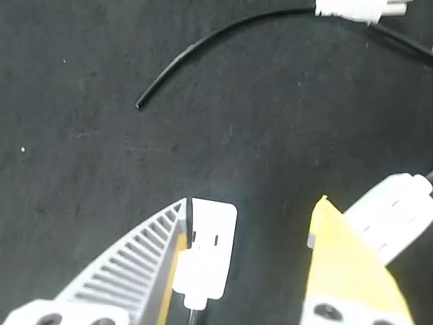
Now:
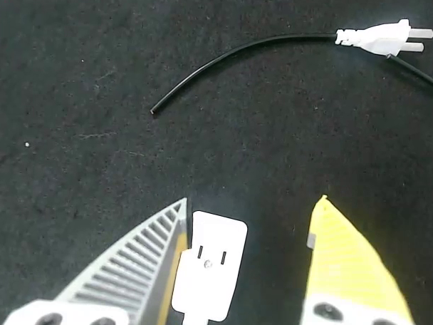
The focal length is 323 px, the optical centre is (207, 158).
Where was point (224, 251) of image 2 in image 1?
[216, 235]
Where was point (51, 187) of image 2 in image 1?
[50, 187]
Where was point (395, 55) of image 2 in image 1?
[376, 21]
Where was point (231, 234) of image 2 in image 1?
[222, 216]
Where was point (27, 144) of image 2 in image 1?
[23, 149]
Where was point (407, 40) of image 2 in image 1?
[388, 3]
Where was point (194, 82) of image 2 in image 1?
[176, 70]
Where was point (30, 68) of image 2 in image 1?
[15, 74]
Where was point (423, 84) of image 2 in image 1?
[408, 47]
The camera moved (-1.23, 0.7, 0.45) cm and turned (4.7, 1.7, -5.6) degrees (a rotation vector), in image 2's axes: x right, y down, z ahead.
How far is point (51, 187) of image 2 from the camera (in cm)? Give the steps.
In image 1: (50, 187)
Lens distortion: small
Corrected for the turn = (50, 187) rotated by (-4.7, -1.7, 5.6) degrees = (33, 198)
Disparity in x = 33 - 51 = -18 px
Pixels from centre = 33 - 207 = -174 px
Depth = (focal length · move right - pixels from centre · move ahead) / disparity = (323 · (-1.23) - (-174) · 0.45) / (-18) = (-397.29 - (-78.3)) / (-18) = -318.99 / (-18) = 17.7 cm
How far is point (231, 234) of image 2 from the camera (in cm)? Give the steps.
In image 1: (222, 216)
Lens distortion: small
Corrected for the turn = (222, 216) rotated by (-4.7, -1.7, 5.6) degrees = (205, 244)
Disparity in x = 205 - 231 = -26 px
Pixels from centre = 205 - 207 = -2 px
Depth = (focal length · move right - pixels from centre · move ahead) / disparity = (323 · (-1.23) - (-2) · 0.45) / (-26) = (-397.29 - (-0.9)) / (-26) = -396.39 / (-26) = 15.2 cm
